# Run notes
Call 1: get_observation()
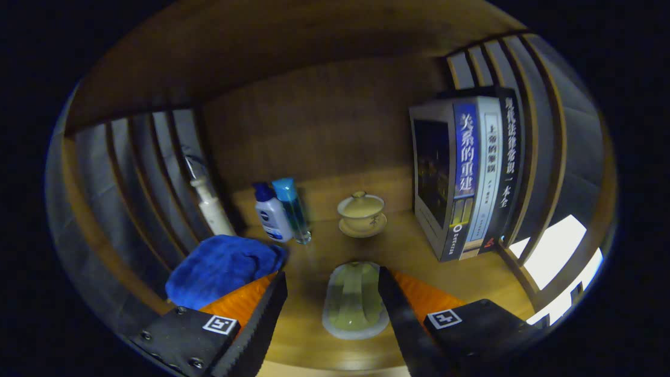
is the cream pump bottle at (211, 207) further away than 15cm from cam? yes
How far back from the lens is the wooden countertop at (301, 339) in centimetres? 17cm
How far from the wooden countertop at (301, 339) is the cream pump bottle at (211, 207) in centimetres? 33cm
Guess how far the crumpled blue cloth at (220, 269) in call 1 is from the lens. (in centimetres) 23cm
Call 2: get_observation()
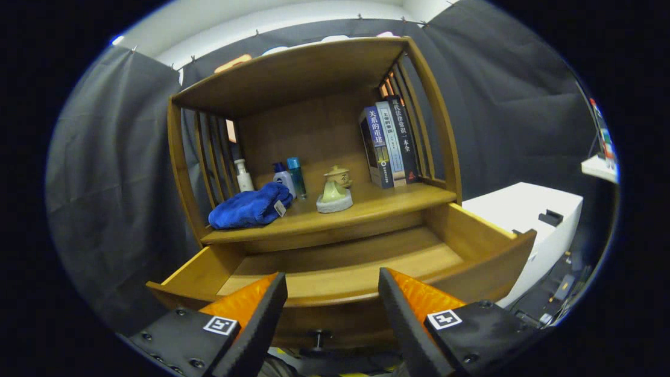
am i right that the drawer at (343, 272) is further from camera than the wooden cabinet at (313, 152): no
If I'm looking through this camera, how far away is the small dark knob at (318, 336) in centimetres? 15cm
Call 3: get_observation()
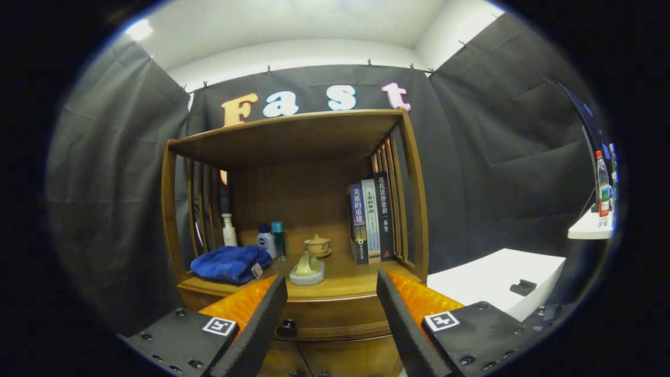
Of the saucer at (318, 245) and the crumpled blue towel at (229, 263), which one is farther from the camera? the saucer
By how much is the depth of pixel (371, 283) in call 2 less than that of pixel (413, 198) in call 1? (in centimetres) 10cm
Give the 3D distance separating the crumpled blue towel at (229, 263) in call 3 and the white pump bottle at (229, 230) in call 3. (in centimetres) 24cm
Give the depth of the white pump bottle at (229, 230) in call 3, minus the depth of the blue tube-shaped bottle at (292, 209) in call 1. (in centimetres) 26cm
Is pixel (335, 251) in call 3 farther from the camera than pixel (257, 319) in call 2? yes
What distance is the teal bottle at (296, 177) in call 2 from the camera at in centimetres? 63cm
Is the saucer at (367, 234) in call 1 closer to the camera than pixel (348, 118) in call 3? yes
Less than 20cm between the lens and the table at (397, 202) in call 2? no
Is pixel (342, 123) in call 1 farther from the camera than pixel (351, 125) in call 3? no
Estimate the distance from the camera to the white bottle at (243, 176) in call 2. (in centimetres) 61cm
